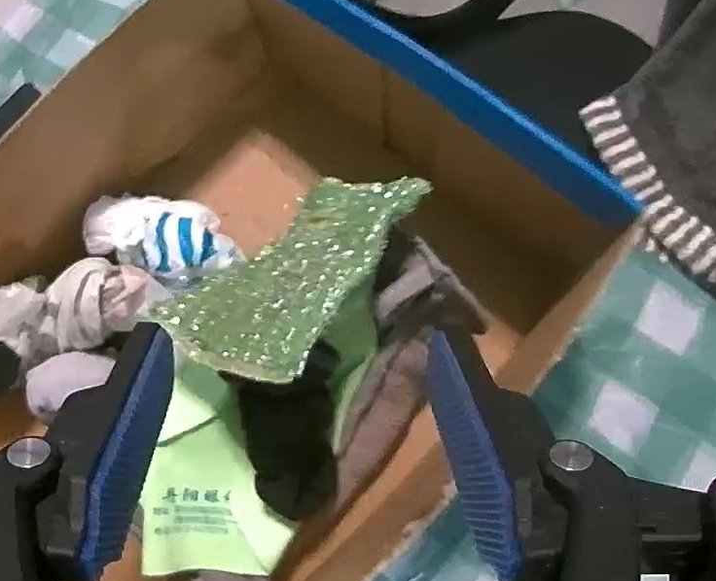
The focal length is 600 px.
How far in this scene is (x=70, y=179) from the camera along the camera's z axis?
0.279m

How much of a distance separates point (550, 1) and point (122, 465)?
4.403ft

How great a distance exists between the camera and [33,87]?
1.161 ft

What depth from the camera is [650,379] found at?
297mm

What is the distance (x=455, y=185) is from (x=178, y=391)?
169mm

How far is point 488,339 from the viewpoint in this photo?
1.000ft

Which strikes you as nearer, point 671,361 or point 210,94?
point 671,361

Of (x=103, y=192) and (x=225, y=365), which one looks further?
(x=103, y=192)

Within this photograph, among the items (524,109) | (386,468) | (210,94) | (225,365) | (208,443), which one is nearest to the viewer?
(225,365)

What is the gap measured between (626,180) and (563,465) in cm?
52.6

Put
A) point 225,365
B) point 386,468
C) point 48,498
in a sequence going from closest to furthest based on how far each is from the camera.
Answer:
point 48,498 → point 225,365 → point 386,468

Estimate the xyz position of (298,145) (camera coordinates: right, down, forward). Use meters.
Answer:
(-0.034, -0.083, 0.336)

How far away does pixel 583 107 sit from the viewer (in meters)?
0.577

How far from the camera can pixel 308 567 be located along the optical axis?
284 mm

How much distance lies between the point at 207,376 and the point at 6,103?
257 mm

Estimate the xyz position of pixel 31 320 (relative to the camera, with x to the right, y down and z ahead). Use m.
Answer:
(-0.162, 0.020, 0.270)

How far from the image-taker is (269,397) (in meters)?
0.236

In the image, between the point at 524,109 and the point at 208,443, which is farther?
the point at 524,109

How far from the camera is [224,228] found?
12.95 inches

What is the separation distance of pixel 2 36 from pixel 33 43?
0.035 metres

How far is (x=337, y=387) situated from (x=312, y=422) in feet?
0.073

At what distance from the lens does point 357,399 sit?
26.1cm

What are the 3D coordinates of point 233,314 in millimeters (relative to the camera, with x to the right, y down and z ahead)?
(-47, 10, 228)
